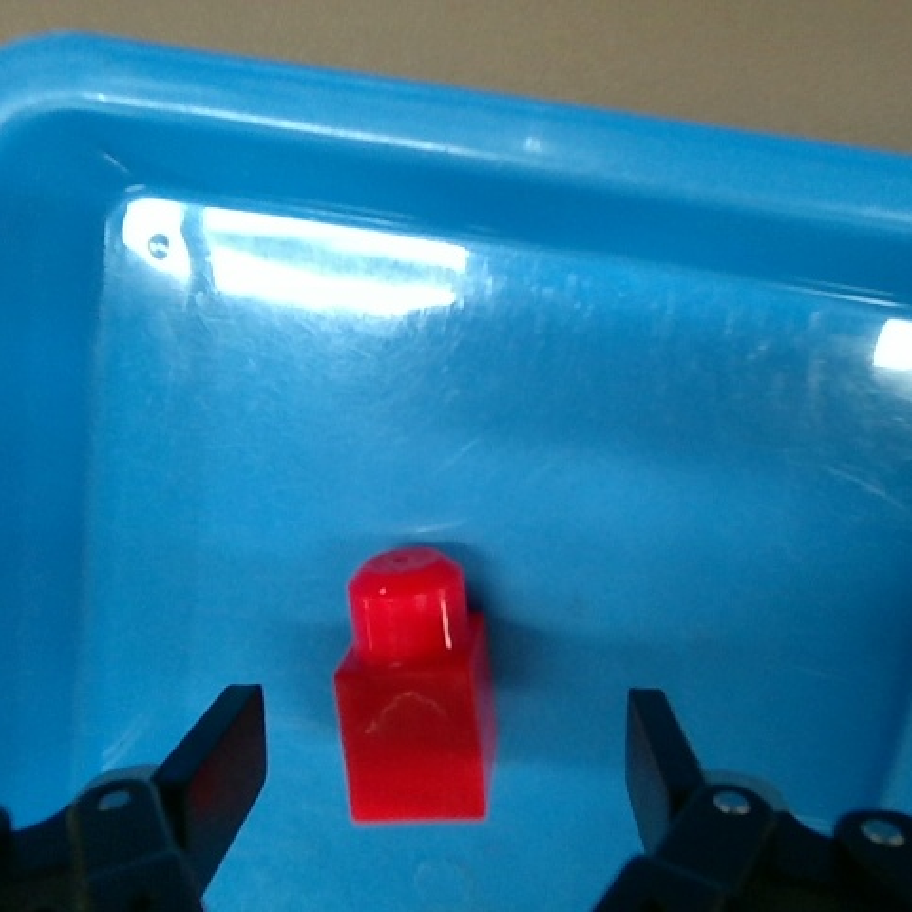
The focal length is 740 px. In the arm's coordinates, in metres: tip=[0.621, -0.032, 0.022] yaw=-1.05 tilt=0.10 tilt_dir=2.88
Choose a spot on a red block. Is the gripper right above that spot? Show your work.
Red block: at (415, 692)
Spot straight below the gripper: (444, 742)
Error right in the image ~ -0.005 m
Error up in the image ~ 0.014 m
Image right, in the arm's axes = (cos(yaw), sin(yaw)) = (cos(-1.05), sin(-1.05)) = (0.498, -0.867)
Image up, in the arm's axes = (-sin(yaw), cos(yaw)) = (0.867, 0.498)
Move = error right * image right + error up * image up = -0.005 * (0.498, -0.867) + 0.014 * (0.867, 0.498) = (0.010, 0.011) m
New position = tip + move = (0.621, -0.032) + (0.010, 0.011) = (0.631, -0.021) m
Length of the move = sqrt(0.010**2 + 0.011**2) = 0.015 m
Lined up (within 0.02 m)? 0.015 < 0.02, so yes
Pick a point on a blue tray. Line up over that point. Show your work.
Blue tray: at (732, 403)
Spot straight below the gripper: (444, 742)
Error right in the image ~ 0.067 m
Error up in the image ~ 0.072 m
Image right, in the arm's axes = (cos(yaw), sin(yaw)) = (cos(-1.05), sin(-1.05)) = (0.498, -0.867)
Image up, in the arm's axes = (-sin(yaw), cos(yaw)) = (0.867, 0.498)
Move = error right * image right + error up * image up = 0.067 * (0.498, -0.867) + 0.072 * (0.867, 0.498) = (0.096, -0.022) m
New position = tip + move = (0.621, -0.032) + (0.096, -0.022) = (0.717, -0.054) m
Length of the move = sqrt(0.096**2 + (-0.022)**2) = 0.098 m
Lined up before the move (within 0.02 m)? 0.098 >= 0.02, so no
